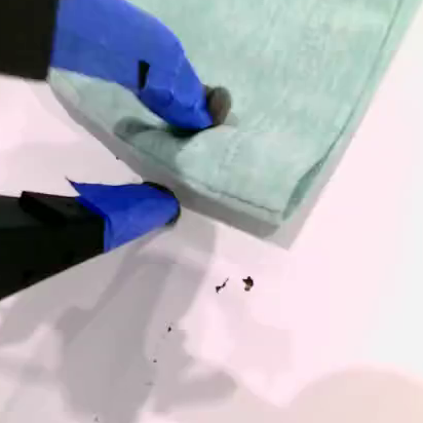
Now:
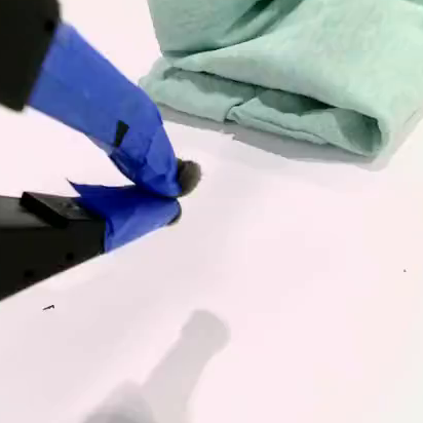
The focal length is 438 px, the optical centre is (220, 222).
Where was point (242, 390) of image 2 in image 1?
out of view
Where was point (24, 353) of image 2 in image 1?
out of view
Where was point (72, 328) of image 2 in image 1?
out of view
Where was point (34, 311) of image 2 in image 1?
out of view
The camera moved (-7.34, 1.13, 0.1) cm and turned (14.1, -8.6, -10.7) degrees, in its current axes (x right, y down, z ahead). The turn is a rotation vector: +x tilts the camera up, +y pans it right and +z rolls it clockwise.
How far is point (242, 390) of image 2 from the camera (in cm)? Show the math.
In image 1: out of view, so can't triangulate
Depth ~ 14.0 cm
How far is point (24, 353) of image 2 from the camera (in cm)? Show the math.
In image 1: out of view, so can't triangulate
Depth ~ 18.9 cm
